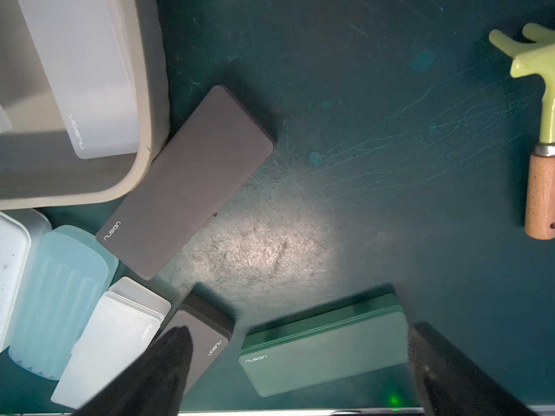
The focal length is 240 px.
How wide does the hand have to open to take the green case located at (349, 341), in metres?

~0.079 metres

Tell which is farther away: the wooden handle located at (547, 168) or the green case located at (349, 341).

the green case

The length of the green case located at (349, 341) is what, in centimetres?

~19.6 centimetres

